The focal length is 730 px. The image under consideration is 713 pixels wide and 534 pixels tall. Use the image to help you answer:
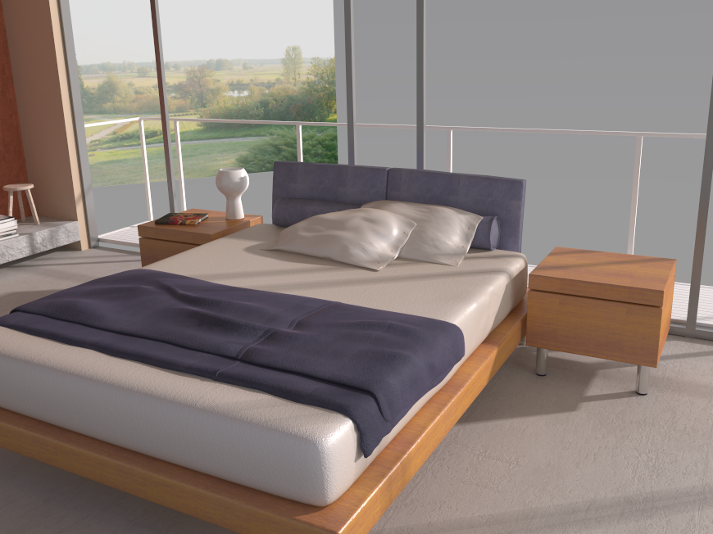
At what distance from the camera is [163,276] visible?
3.62m

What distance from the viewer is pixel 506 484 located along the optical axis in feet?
9.50

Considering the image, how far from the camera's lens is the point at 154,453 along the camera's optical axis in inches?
99.1

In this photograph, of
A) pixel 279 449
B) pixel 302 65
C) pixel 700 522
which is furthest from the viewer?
pixel 302 65

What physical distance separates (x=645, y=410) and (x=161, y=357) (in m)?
2.23

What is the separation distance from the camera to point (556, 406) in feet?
11.5

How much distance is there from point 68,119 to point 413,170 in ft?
11.0

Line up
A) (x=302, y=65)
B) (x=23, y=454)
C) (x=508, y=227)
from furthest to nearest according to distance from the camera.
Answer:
(x=302, y=65) → (x=508, y=227) → (x=23, y=454)

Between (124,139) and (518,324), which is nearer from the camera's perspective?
(518,324)

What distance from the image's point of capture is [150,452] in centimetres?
253

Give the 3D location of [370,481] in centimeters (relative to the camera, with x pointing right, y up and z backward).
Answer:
(5, -70, -239)

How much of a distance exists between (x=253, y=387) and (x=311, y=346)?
34 centimetres

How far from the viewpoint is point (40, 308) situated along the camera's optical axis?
10.6 feet

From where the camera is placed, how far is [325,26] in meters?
23.8

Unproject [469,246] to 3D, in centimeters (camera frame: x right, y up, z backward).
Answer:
(61, 11, -394)

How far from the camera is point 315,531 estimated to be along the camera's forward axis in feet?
7.16

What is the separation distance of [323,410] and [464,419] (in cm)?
125

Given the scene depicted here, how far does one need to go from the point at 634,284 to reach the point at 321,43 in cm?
2189

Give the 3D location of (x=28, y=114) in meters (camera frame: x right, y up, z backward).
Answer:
(-2.85, 1.33, -6.26)

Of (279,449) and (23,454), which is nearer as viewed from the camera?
(279,449)

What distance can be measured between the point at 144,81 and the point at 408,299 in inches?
819

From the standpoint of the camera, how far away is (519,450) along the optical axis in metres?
3.13
